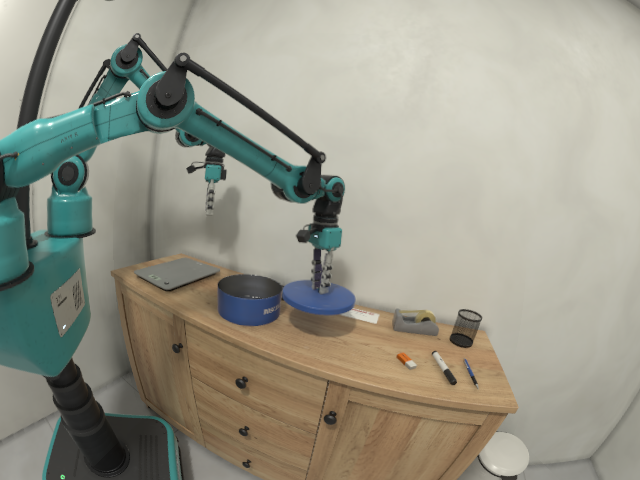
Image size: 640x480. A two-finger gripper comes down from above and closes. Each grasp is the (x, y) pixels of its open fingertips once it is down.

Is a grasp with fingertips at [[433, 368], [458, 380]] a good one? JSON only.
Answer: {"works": true}

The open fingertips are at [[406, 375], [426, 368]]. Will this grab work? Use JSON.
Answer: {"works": false, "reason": "misses"}

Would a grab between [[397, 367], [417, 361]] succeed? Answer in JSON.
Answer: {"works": true}

